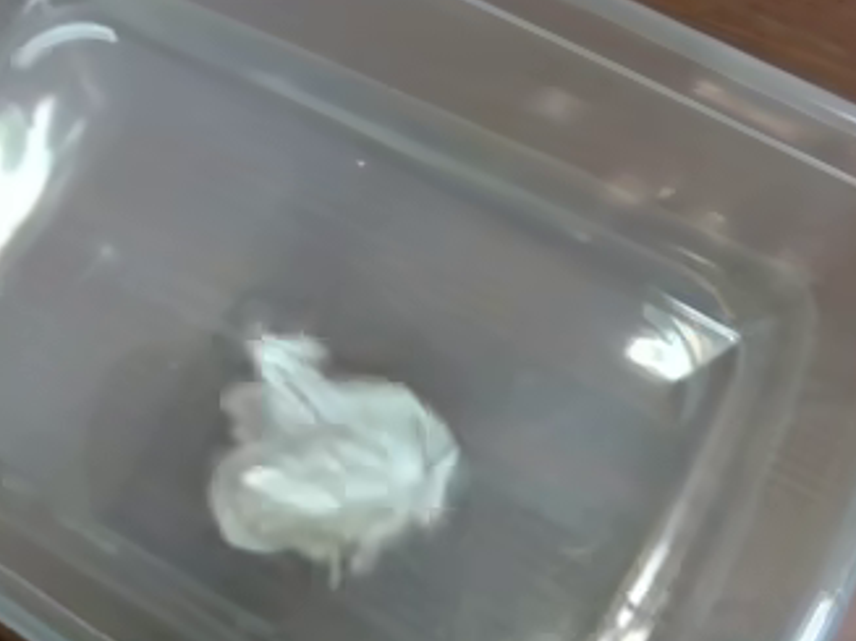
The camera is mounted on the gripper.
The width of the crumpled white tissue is 7 centimeters.
